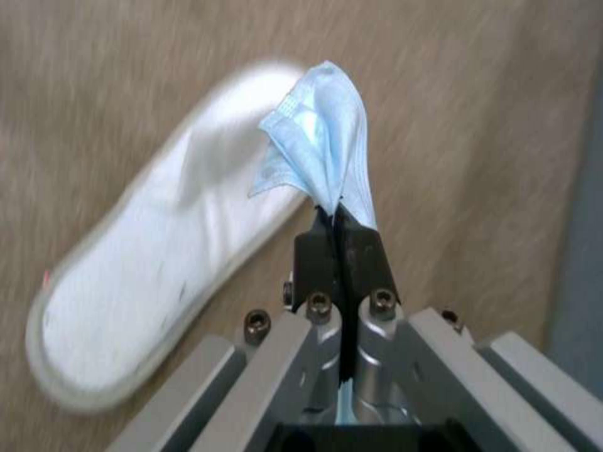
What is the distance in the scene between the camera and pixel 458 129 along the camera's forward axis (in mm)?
345

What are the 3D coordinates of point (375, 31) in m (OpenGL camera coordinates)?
(0.080, 0.165, -0.344)

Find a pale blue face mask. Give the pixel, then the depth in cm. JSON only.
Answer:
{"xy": [320, 144], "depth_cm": 13.5}

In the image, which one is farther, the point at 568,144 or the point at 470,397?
the point at 568,144

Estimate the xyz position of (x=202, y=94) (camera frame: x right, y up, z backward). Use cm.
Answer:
(-9.3, 9.2, -28.2)

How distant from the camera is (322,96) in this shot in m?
0.14

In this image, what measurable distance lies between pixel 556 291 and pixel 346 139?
0.31 m

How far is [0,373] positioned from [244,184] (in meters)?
0.19

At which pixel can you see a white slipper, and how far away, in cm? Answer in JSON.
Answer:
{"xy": [157, 263], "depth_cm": 22.2}

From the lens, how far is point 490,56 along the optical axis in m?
0.39

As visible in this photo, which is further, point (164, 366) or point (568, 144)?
point (568, 144)

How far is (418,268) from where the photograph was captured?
0.30 meters

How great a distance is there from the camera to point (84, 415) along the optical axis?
20.5 centimetres

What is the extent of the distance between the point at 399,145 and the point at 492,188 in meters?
0.11

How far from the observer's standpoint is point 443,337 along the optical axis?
7.4 centimetres

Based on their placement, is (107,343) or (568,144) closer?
(107,343)

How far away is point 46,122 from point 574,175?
0.55m

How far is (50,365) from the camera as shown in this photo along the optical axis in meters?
0.19

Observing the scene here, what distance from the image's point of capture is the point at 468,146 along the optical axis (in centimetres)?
34.4
